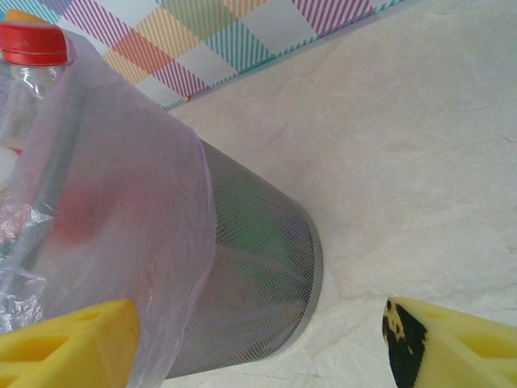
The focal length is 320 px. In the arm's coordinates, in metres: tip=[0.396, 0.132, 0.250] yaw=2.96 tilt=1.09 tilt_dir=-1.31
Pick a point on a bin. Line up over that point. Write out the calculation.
Bin: pixel (261, 294)
Going straight down, the gripper lands at: (444, 339)
Error right in the image ≈ -0.105 m
Error up in the image ≈ 0.034 m
Image right, in the arm's axes = (cos(yaw), sin(yaw)) = (cos(2.96), sin(2.96)) = (-0.984, 0.181)
Image up, in the arm's axes = (-sin(yaw), cos(yaw)) = (-0.181, -0.984)
Move = error right * image right + error up * image up = -0.105 * (-0.984, 0.181) + 0.034 * (-0.181, -0.984) = (0.097, -0.052) m
New position = tip + move = (0.396, 0.132) + (0.097, -0.052) = (0.493, 0.080) m
Length of the move = sqrt(0.097^2 + (-0.052)^2) = 0.110 m
Lined up to begin with (within 0.02 m)? 0.110 >= 0.02, so no
